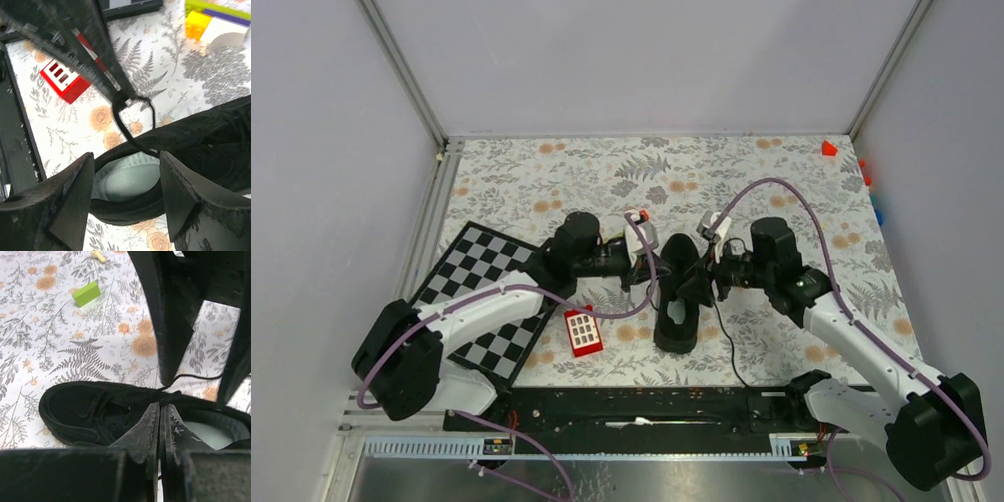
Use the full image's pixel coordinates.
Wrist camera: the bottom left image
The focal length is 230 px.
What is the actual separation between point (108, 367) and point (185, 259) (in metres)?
0.26

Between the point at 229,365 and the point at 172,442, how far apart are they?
7.6 centimetres

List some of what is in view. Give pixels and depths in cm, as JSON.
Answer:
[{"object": "green block", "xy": [86, 294], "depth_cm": 45.5}]

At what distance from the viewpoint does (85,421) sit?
0.915ft

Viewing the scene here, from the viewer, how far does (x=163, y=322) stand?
15.4 centimetres

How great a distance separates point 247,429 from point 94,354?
27.5 centimetres

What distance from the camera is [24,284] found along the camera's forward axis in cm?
52.1

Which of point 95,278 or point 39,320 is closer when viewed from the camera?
point 39,320

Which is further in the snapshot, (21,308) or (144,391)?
(21,308)

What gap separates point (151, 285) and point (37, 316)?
1.242ft

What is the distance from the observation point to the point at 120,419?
252 millimetres

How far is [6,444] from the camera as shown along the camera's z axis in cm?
35.9

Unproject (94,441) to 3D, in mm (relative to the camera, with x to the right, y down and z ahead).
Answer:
(-34, 75, 277)

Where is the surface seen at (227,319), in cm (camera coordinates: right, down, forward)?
(18.6, -10.4, 39.9)

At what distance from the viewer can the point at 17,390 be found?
1.309 feet

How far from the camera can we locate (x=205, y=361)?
36.7 cm

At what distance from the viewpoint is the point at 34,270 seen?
538 millimetres
